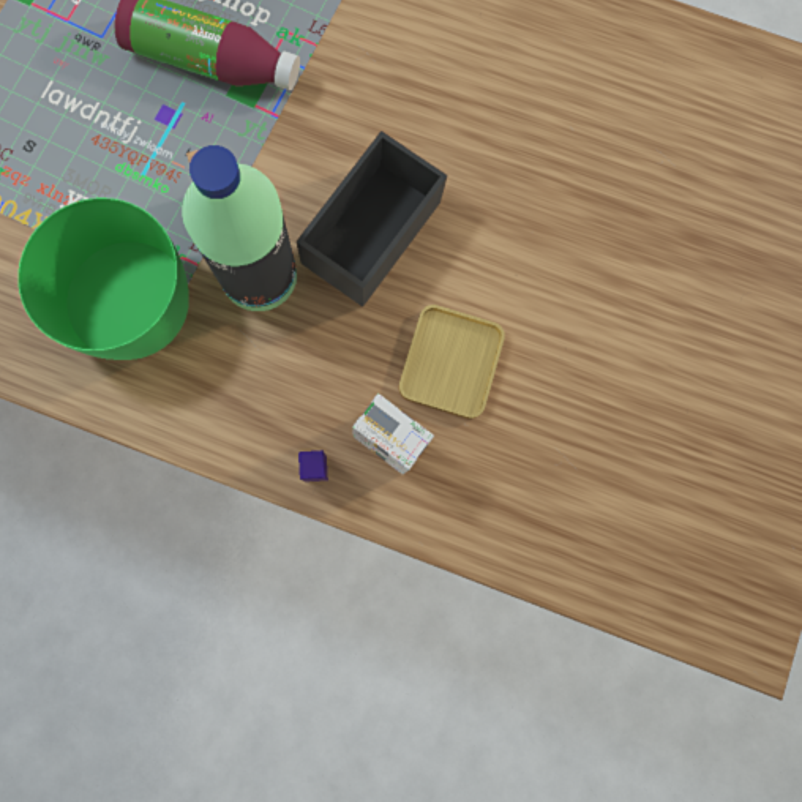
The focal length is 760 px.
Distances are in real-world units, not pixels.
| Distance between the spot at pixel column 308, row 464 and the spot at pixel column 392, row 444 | 69 mm |
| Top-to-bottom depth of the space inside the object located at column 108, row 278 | 78 mm |
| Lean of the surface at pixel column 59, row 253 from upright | 7° |
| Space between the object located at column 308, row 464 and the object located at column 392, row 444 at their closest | 28 mm |
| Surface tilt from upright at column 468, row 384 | 90° |
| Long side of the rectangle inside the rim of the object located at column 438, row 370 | 82 mm |
